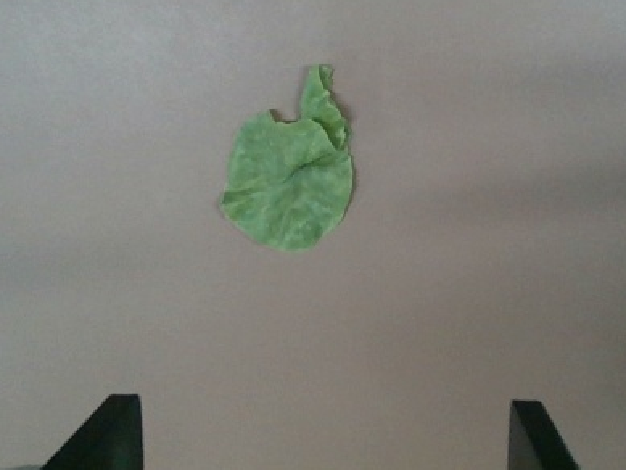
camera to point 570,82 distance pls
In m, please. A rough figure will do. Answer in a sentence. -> Its depth is about 0.47 m.
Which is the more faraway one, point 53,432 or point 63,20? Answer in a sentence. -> The more distant is point 53,432.
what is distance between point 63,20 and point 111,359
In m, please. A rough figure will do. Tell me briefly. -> Estimated: 0.29 m.
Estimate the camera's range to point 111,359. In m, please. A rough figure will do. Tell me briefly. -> Roughly 0.57 m from the viewpoint.
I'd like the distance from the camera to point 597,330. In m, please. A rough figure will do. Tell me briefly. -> Roughly 0.53 m from the viewpoint.
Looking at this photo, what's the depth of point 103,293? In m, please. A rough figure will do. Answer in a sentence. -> That's 0.55 m.
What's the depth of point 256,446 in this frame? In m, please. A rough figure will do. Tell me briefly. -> 0.58 m.
